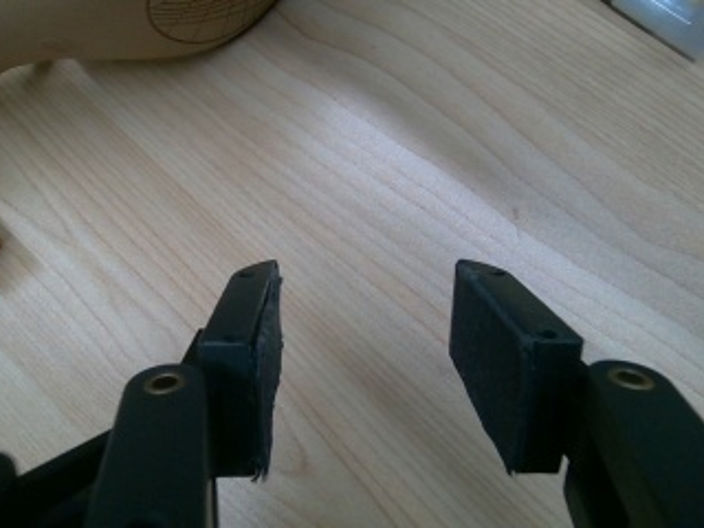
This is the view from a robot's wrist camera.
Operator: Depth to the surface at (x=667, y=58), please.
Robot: That's 6.7 inches.
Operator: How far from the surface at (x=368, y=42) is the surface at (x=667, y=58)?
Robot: Close to 4.1 inches.
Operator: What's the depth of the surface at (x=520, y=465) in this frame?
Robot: The depth is 3.0 inches.
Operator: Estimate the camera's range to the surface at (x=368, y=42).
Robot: The camera is 6.7 inches from the surface at (x=368, y=42).
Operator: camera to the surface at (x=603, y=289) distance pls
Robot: Close to 6.0 inches.
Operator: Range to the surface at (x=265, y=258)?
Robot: I'd estimate 6.0 inches.
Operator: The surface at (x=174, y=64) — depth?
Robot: About 6.5 inches from the camera.
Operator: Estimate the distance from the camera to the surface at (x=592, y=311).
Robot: The camera is 5.9 inches from the surface at (x=592, y=311).
